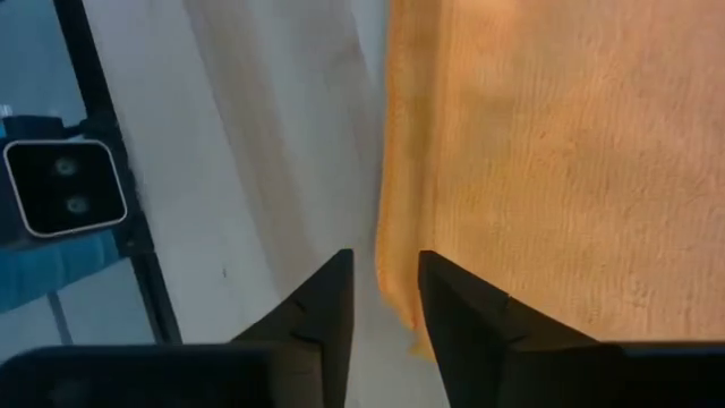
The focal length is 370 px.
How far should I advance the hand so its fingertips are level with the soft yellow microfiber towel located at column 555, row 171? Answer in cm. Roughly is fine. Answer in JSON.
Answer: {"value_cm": 3}
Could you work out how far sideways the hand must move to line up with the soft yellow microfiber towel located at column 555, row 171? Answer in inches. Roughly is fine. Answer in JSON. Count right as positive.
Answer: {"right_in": 2}
